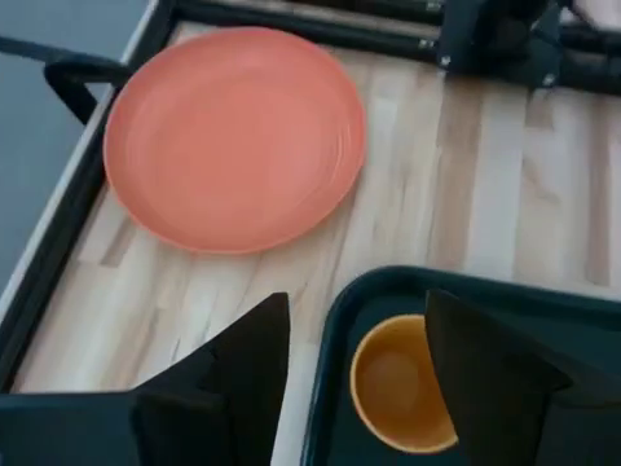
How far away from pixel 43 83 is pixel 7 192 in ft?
1.57

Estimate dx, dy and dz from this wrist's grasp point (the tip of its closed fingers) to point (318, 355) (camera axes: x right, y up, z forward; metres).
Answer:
(-0.005, -0.082, 0.239)

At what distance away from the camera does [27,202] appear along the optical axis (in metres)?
1.46

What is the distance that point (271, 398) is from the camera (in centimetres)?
8.2

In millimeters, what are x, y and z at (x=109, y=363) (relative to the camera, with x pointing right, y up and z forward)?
(-176, -114, 365)

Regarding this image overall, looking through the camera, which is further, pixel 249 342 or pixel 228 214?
pixel 228 214

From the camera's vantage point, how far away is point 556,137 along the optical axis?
0.43m

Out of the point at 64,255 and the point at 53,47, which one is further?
the point at 53,47

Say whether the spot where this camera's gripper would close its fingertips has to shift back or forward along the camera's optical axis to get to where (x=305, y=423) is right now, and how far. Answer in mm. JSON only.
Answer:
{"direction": "forward", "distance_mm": 233}

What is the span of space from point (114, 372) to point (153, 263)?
0.330 ft

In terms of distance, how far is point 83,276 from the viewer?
39.5 centimetres

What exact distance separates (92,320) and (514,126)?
458 mm

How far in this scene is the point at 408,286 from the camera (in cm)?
37.4

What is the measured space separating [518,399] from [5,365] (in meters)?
0.42

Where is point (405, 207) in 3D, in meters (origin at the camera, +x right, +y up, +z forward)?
(0.093, 0.025, 0.409)

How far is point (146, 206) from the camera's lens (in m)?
0.40

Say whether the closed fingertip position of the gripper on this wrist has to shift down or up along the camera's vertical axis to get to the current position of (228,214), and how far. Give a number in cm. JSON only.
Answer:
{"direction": "up", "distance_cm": 3.8}

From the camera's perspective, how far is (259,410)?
0.240 feet

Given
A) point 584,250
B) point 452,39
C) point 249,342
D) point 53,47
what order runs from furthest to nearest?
1. point 53,47
2. point 452,39
3. point 584,250
4. point 249,342

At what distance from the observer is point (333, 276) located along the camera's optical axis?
0.39m

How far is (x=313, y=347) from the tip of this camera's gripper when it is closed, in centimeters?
26.7

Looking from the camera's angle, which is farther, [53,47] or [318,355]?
[53,47]

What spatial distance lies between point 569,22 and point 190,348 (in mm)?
522

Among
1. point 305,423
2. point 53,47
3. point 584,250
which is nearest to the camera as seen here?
point 305,423

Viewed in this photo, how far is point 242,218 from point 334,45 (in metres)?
0.24

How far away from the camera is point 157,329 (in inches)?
14.74

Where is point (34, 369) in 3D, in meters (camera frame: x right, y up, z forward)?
(-0.241, -0.119, 0.365)
